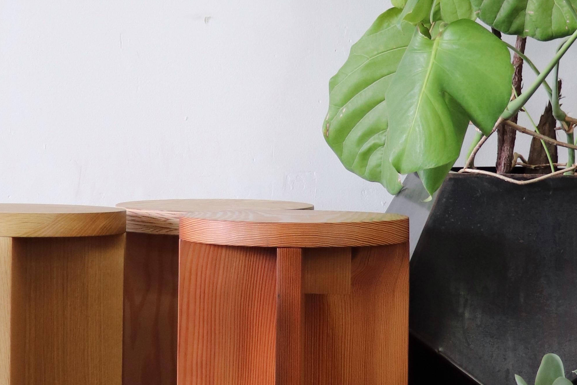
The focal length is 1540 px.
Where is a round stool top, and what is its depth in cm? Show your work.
Location: (295, 229)
Opposite edges: (180, 229), (406, 229)
Apparent span = 406 − 180 = 226 px
True span ≈ 27.6 cm
Distance from the camera = focal length × true span / apparent span = 1540 × 27.6 / 226 = 188.1 cm
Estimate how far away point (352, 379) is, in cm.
195.6
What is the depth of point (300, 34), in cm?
258.9
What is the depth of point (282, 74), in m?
2.588
